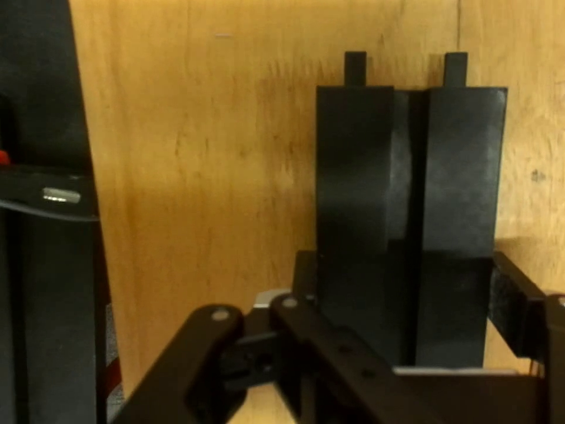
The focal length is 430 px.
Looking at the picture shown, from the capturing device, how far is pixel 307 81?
0.165 metres

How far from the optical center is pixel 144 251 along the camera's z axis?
0.604 feet

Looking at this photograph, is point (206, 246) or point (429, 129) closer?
point (429, 129)

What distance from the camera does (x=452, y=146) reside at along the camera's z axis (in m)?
0.140

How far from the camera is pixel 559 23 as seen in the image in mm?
151

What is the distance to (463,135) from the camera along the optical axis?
0.455 feet

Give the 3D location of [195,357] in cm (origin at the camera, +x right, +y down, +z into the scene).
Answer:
(-1.9, 3.3, 9.9)

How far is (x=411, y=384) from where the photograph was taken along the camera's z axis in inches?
3.53

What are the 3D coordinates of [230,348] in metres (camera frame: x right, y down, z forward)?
(-0.013, 0.034, 0.107)

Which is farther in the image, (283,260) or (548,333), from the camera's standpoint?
(283,260)

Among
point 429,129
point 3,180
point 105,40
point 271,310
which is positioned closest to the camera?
point 271,310

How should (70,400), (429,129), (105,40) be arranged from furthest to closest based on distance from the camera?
1. (70,400)
2. (105,40)
3. (429,129)

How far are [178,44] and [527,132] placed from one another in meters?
0.138

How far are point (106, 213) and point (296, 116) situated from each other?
8.7 centimetres

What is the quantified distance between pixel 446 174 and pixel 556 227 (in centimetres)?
6.3

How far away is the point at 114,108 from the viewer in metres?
0.174

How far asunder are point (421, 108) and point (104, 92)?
12.0cm

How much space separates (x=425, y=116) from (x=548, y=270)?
3.44 inches

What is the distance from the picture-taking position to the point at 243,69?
166 millimetres

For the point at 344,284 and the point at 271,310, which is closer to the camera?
the point at 271,310

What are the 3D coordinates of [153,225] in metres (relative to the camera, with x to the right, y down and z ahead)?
(-0.052, 0.005, 0.181)

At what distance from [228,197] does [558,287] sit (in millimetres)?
141

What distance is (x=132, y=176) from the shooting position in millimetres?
179
